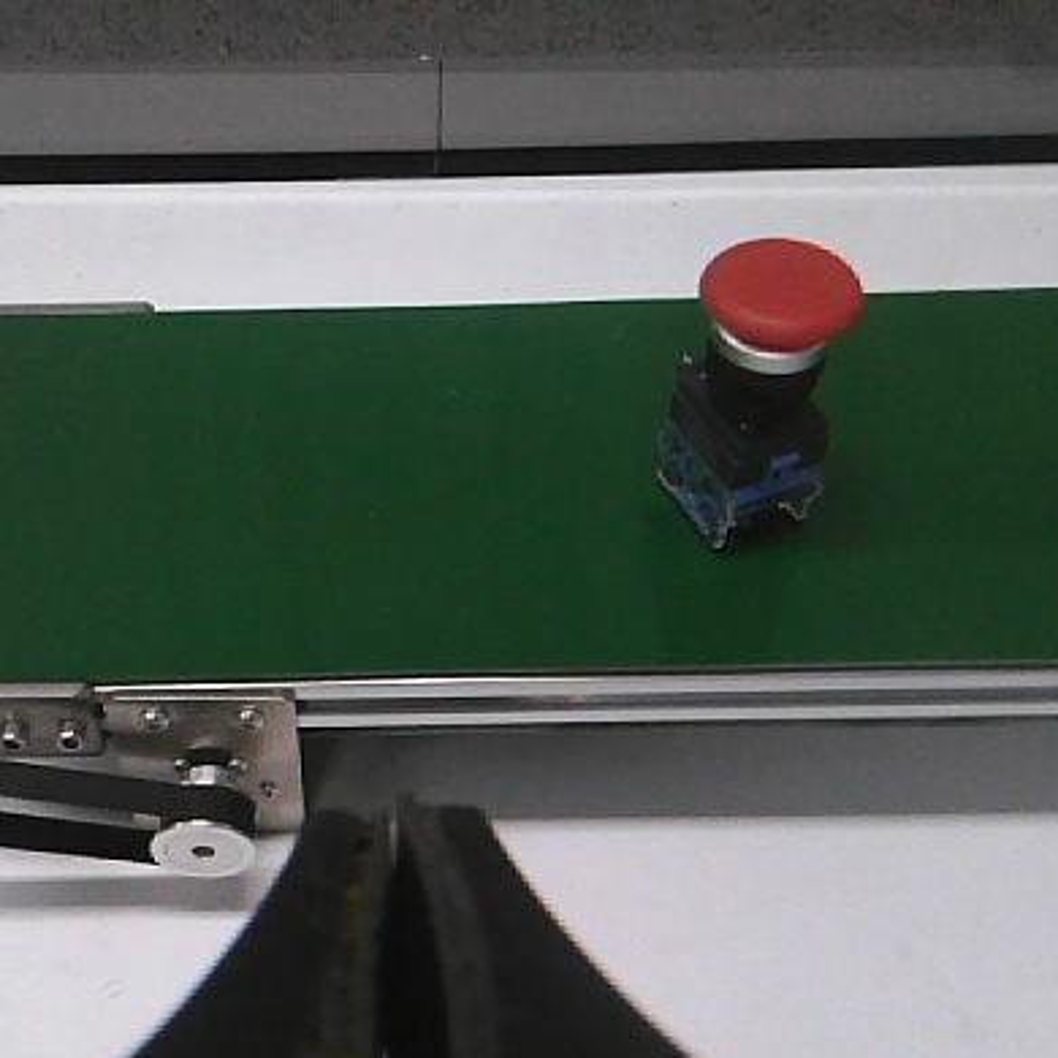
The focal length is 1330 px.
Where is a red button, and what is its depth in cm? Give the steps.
Location: (785, 297)
Opposite edges: (703, 295), (864, 295)
Apparent size = 864 − 703 = 161 px
Physical size ≈ 3.7 cm
Depth = focal length × physical size / apparent size = 1330 × 3.7 / 161 = 30.6 cm
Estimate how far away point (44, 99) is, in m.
0.584
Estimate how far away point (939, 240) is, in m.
0.564
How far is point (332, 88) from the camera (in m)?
0.578
